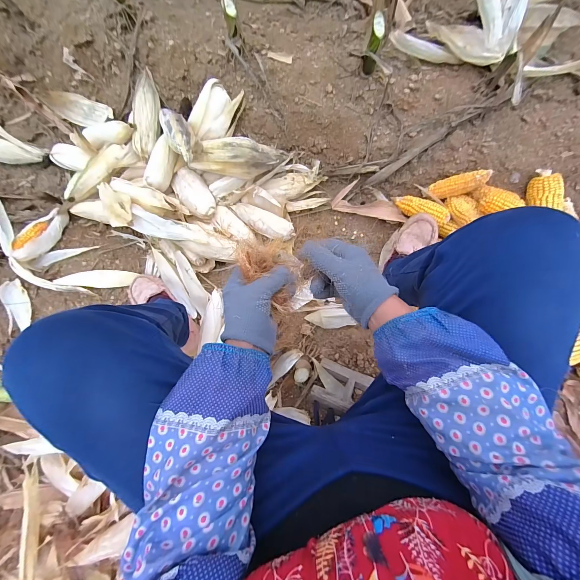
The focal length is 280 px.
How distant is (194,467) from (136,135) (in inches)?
29.71

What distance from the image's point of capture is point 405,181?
0.699 metres

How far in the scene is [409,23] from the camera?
2.526ft

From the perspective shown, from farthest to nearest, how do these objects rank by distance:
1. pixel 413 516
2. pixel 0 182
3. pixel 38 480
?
1. pixel 0 182
2. pixel 38 480
3. pixel 413 516

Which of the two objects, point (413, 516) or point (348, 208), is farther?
point (348, 208)

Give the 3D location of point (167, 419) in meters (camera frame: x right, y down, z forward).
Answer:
(-0.112, 0.118, 0.255)

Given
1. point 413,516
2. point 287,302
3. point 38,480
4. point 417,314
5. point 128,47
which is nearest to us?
point 413,516

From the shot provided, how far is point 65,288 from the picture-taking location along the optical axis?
2.269ft

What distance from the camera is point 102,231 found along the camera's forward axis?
0.746 meters

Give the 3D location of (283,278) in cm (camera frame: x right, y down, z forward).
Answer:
(-0.7, -1.4, 33.9)

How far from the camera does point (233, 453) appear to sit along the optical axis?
0.262 m

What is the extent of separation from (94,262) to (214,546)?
28.67 inches

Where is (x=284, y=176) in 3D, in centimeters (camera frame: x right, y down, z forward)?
(-1.4, -29.1, 71.4)

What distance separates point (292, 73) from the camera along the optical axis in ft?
2.251

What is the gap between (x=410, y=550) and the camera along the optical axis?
0.561 ft

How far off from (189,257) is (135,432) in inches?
19.41

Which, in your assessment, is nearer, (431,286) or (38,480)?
(431,286)

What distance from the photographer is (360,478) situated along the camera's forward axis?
0.887ft

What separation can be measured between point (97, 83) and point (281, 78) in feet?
1.714

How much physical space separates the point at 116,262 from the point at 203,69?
0.542 metres

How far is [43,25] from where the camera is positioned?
0.767 meters

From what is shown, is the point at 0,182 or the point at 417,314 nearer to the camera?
the point at 417,314

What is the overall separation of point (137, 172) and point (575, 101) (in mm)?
1123
